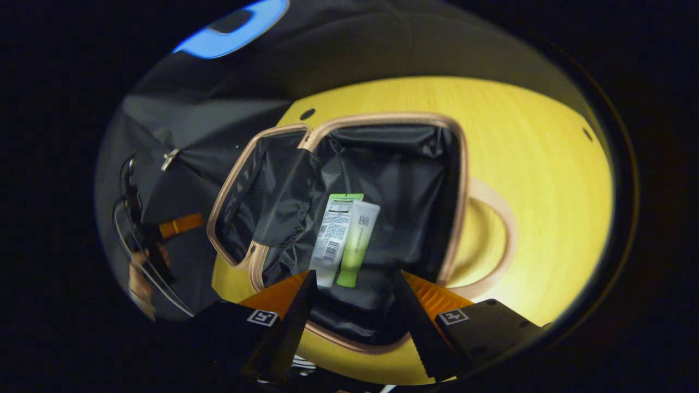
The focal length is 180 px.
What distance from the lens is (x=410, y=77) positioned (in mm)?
336

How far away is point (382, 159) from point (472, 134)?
17.3cm

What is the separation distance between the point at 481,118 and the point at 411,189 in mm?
227

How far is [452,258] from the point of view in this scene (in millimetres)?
129

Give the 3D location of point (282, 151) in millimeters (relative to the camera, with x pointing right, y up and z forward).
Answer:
(-137, 111, 316)

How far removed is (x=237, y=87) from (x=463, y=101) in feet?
2.132

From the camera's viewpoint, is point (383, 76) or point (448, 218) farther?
point (383, 76)

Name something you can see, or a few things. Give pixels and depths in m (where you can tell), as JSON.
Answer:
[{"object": "yellow table", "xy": [546, 180]}, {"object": "suitcase", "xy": [461, 180], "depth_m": 0.151}]

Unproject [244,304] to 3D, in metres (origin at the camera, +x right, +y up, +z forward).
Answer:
(-0.064, -0.071, 0.072)

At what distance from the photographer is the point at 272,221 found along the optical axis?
22.8cm

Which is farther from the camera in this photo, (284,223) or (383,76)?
(383,76)

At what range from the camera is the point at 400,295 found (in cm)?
11.3

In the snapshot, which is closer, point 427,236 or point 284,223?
point 427,236

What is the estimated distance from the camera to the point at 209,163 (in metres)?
0.537

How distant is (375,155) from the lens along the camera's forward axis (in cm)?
28.2

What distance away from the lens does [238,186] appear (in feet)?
1.111

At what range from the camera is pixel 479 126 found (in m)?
0.223

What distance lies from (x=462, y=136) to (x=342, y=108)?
1.073ft
